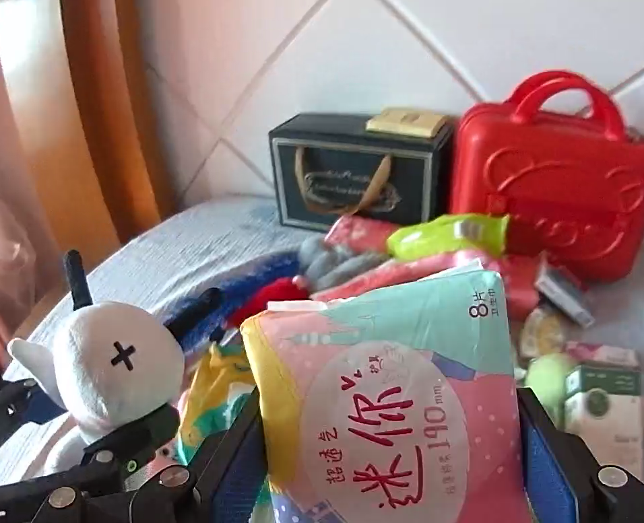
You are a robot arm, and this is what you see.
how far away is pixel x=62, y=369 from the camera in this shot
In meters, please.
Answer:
0.14m
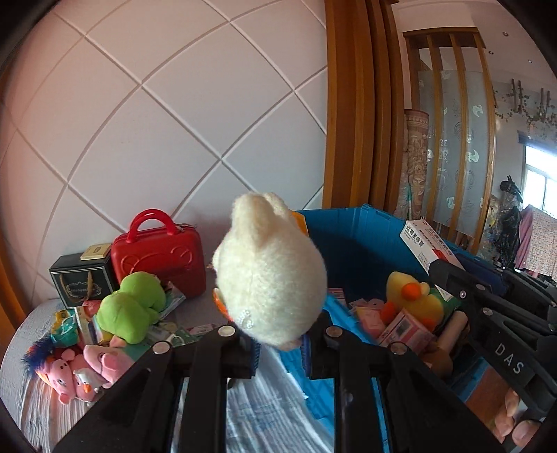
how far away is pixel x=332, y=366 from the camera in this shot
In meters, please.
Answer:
0.07m
